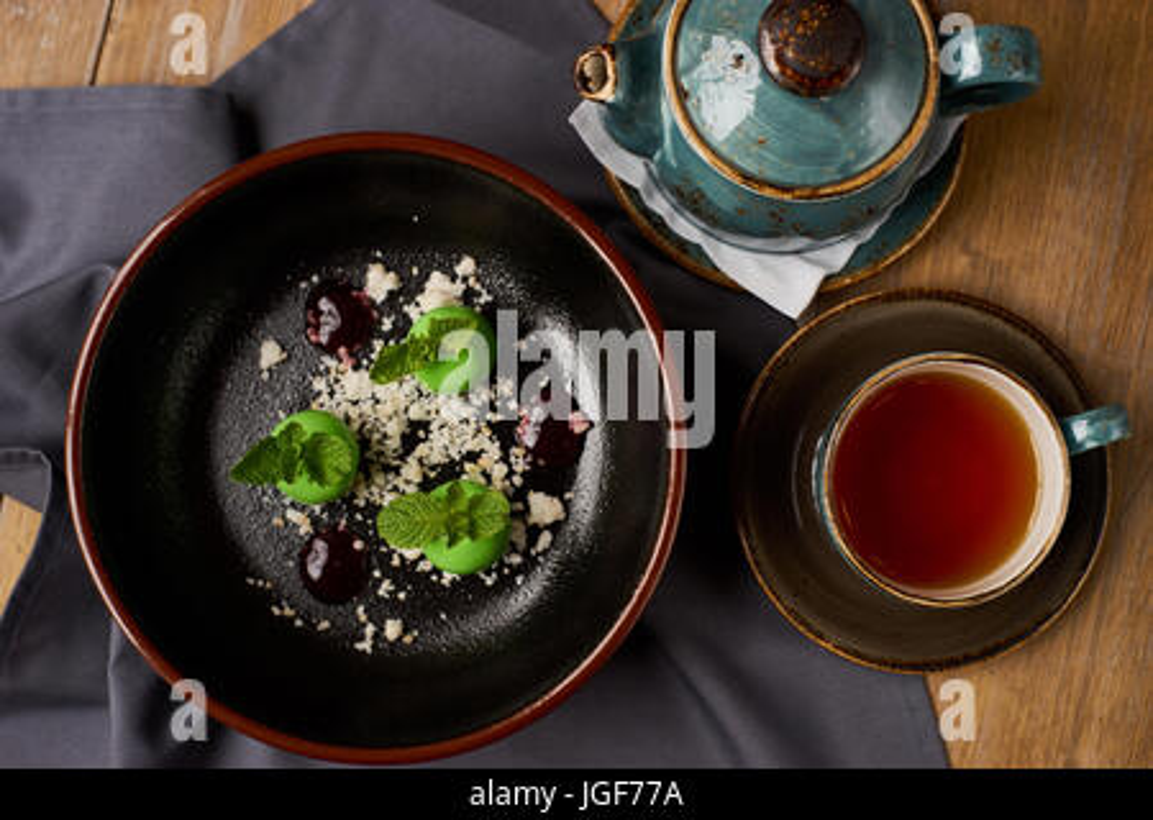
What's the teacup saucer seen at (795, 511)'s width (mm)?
Just about 154 mm.
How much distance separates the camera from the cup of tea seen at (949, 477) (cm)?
I'd say 66.4 cm.
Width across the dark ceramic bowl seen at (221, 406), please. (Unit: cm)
Best guess: 26.2 cm.
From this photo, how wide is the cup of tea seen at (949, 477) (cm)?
Probably around 10.2 cm.
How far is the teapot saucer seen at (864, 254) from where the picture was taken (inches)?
Somewhere near 26.1 in.
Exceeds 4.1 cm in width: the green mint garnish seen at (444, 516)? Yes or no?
No.
